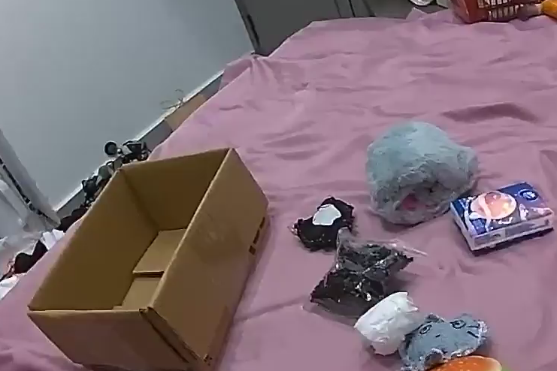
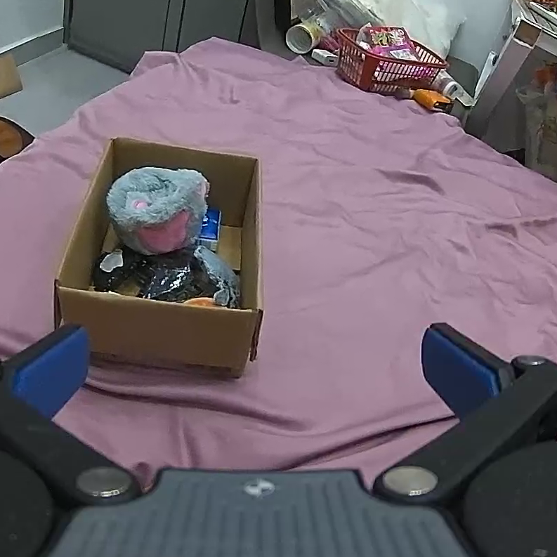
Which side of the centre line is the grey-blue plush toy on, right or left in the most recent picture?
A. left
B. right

A. left

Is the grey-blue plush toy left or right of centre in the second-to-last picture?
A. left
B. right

B. right

